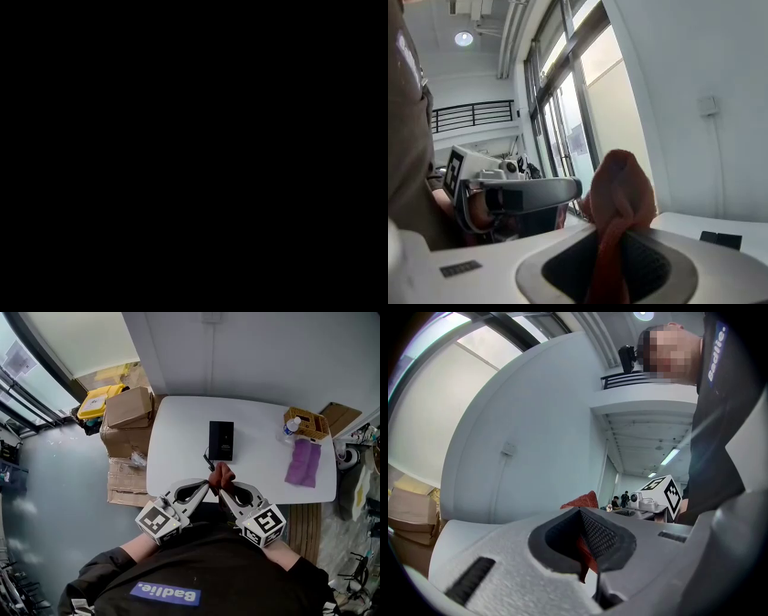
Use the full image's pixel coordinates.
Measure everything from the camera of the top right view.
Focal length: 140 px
Comparing the point at (566, 108) with the phone at pixel (721, 239), the nearer to the camera is the phone at pixel (721, 239).
Of the cloth at pixel (612, 224) and the point at (554, 164), the shallower in depth is the cloth at pixel (612, 224).
The camera depth at the point at (505, 142) is 16.0 feet.
The point at (625, 208) sits 0.3 feet from the camera.
The actual distance between the phone at pixel (721, 239) and the cloth at pixel (612, 224) is close to 1.3 feet.
